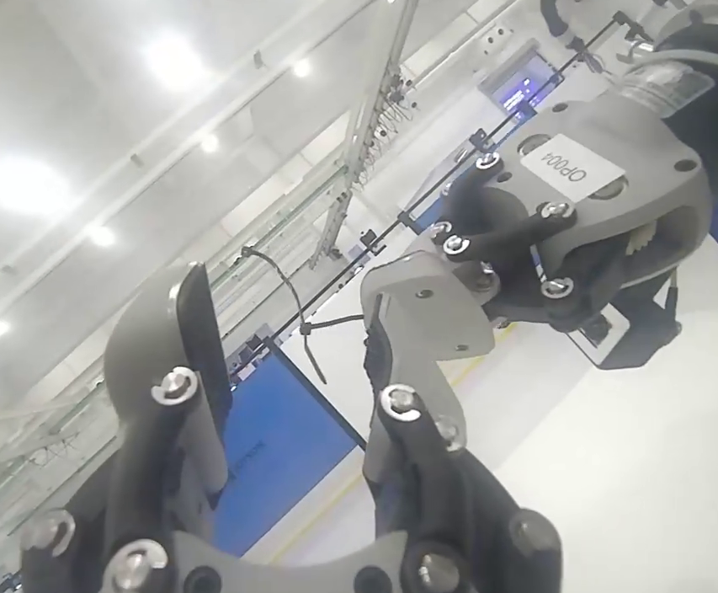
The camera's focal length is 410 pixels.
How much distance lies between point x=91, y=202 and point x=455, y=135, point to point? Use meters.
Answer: Roughly 4.41 metres
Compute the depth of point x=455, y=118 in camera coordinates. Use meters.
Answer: Roughly 5.20 metres
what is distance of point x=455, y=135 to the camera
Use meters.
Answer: Roughly 5.21 metres
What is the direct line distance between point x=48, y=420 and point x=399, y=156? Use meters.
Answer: Roughly 6.57 metres
